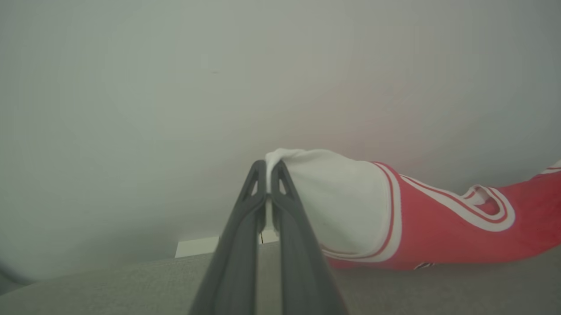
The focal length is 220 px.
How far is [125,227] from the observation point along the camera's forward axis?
0.425 meters

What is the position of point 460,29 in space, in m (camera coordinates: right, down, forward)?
(0.246, -0.176, 0.284)

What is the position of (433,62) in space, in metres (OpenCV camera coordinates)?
(0.220, -0.137, 0.305)

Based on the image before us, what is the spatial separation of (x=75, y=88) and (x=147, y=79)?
0.101 m

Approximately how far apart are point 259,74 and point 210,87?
0.069 metres

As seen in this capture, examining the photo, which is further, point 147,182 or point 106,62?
point 147,182

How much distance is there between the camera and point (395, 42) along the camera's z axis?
0.287 metres

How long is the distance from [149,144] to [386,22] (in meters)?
0.378

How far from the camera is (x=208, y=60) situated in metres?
0.279

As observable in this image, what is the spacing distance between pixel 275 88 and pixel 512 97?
1.304 feet

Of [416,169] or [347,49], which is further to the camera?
[416,169]

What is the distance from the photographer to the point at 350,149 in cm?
37.1

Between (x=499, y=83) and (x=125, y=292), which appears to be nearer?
(x=125, y=292)

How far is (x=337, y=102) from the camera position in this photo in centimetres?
32.5

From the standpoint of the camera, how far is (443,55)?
0.301 m

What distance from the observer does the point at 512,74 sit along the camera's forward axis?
0.325 meters

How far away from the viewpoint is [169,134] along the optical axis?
32.9 cm

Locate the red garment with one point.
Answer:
[439,228]
